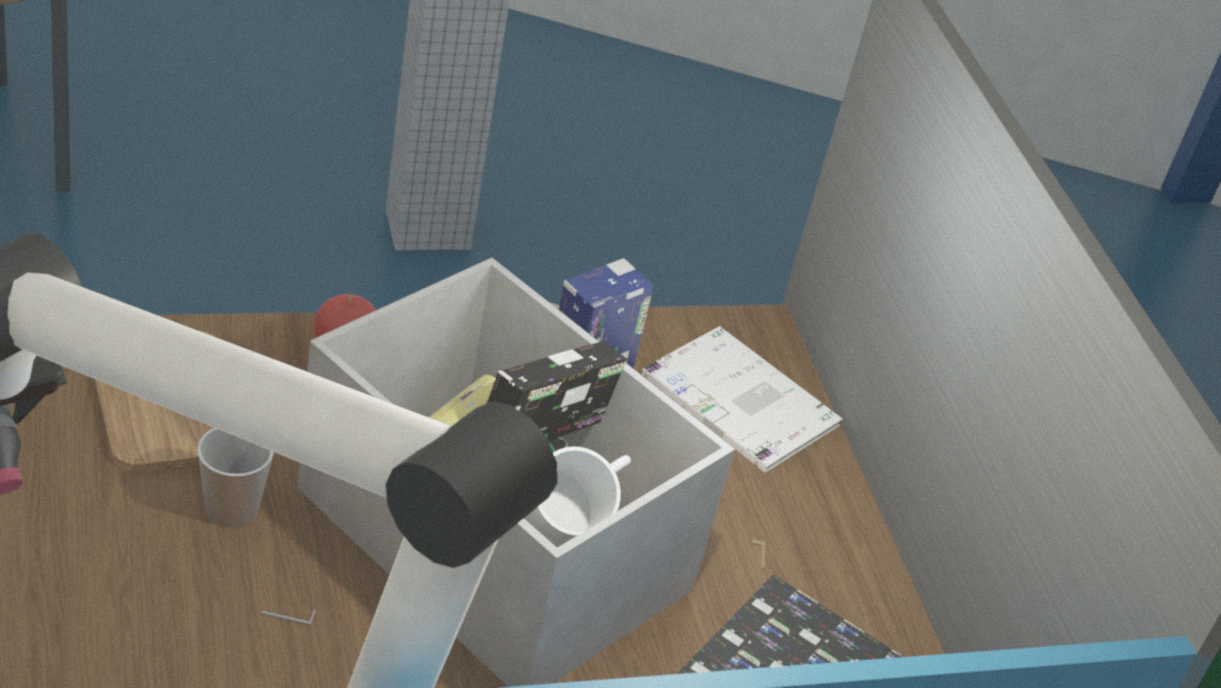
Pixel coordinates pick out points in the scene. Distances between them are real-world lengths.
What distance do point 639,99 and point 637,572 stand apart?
235.3 centimetres

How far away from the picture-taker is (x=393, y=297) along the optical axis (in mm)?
3489

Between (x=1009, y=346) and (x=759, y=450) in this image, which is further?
(x=759, y=450)

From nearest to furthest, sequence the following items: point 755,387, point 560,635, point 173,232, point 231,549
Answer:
point 560,635, point 231,549, point 755,387, point 173,232

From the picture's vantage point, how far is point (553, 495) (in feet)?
6.340

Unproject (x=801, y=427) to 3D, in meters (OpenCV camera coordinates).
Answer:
(0.238, 0.103, 2.307)

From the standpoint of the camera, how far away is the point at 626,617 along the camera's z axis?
6.530 ft

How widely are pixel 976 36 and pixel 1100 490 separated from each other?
2530 mm

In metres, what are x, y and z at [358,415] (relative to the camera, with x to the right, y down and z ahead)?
(-0.190, 0.053, 1.398)

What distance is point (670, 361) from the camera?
236.1cm

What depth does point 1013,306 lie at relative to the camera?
1907 millimetres

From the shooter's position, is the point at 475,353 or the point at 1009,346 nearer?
the point at 1009,346

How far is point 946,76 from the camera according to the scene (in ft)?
6.696

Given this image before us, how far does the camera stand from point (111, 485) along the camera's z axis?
2052 millimetres

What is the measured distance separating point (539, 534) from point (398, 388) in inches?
15.07

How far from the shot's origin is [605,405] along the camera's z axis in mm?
2027

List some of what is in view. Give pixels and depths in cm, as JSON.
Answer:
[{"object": "box", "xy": [562, 388], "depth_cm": 192.7}, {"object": "mug", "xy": [578, 495], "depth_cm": 194.1}]

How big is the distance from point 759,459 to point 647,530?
1.251 feet
